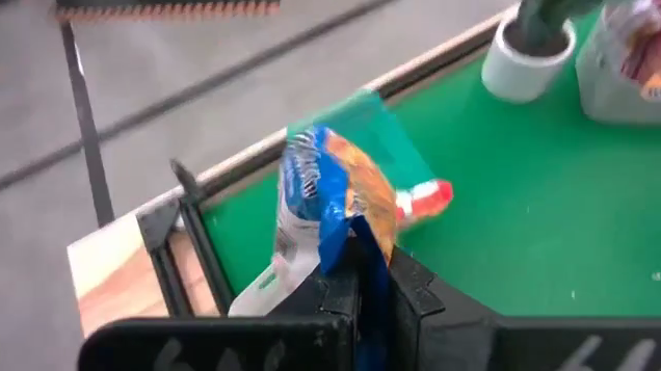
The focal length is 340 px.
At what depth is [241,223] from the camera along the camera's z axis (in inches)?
17.76

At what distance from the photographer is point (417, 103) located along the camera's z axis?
19.56 inches

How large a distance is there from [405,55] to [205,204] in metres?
1.423

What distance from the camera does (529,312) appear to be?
36.7cm

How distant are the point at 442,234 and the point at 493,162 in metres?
0.124

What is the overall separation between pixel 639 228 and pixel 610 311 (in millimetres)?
110

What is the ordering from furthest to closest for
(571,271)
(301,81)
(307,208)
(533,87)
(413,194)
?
(301,81) > (533,87) > (571,271) > (413,194) > (307,208)

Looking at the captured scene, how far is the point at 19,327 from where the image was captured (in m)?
1.286

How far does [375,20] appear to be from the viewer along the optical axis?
5.673 feet

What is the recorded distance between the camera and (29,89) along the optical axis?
180.6 centimetres

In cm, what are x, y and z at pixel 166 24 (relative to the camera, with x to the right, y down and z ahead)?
(-92.2, -90.7, 189.1)

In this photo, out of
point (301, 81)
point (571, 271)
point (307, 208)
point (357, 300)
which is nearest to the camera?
point (357, 300)

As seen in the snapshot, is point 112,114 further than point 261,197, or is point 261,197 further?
point 112,114

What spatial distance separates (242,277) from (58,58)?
7.204ft

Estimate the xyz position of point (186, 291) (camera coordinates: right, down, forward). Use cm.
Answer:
(-18.2, 13.4, 42.2)

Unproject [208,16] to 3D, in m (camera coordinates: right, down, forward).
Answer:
(-0.683, -0.947, 1.880)

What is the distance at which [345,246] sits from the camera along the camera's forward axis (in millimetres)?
90

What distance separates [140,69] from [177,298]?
1761 mm

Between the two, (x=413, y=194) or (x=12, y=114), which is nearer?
(x=413, y=194)

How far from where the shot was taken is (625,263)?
0.376m

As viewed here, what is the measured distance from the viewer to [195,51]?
177.7 cm

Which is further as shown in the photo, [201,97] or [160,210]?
[201,97]

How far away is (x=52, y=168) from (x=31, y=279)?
1.684 ft
